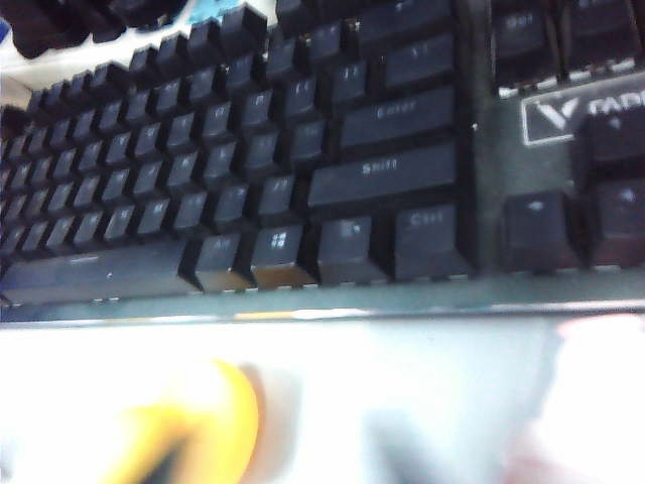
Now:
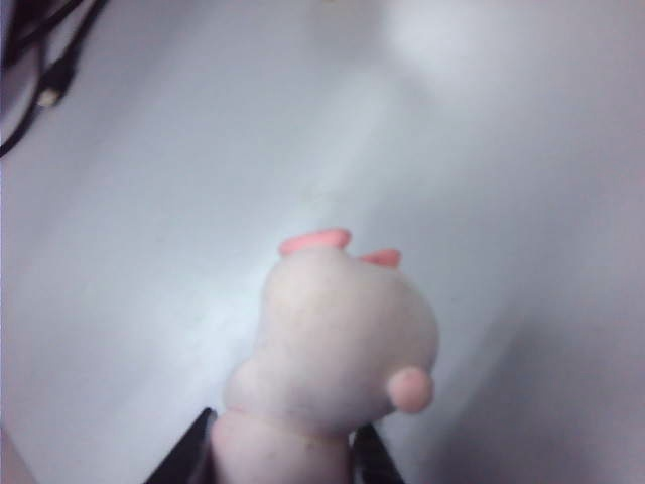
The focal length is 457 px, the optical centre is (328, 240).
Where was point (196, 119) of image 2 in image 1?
out of view
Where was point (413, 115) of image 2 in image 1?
out of view
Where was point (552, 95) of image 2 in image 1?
out of view
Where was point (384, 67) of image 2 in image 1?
out of view
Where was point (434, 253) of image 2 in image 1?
out of view
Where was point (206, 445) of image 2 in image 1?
on the gripper
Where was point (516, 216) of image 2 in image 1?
out of view
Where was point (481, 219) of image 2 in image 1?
out of view
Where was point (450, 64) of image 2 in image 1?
out of view
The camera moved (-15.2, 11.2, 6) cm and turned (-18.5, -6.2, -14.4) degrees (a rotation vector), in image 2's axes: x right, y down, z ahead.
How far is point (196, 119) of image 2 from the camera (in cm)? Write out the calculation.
Match in image 1: out of view, so can't triangulate
Estimated depth ~ 20.1 cm
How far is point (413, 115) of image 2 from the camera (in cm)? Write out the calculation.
Match in image 1: out of view, so can't triangulate
Estimated depth ~ 15.3 cm
